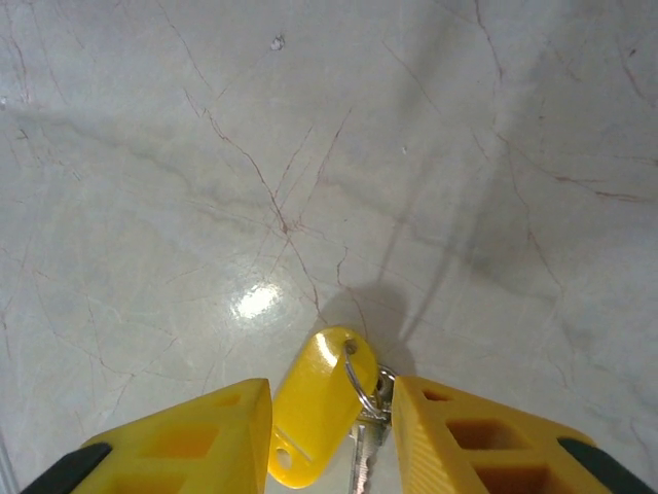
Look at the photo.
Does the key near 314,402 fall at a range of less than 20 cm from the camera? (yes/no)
yes
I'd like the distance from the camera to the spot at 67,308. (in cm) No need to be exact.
15
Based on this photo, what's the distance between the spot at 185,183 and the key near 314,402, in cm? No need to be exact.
8
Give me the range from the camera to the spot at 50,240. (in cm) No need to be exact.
15
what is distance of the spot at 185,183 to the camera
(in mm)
129
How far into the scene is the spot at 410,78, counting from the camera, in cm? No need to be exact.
10
